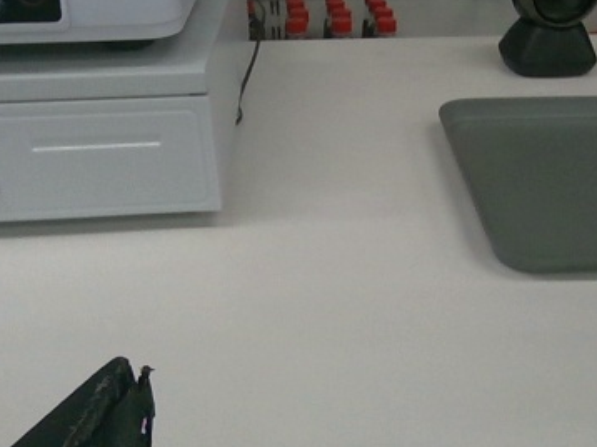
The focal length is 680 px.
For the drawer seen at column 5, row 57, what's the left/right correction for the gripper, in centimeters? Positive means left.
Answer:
22.2
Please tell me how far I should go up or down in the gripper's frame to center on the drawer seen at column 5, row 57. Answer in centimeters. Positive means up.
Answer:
-5.8
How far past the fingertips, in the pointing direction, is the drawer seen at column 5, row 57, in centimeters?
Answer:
34.3
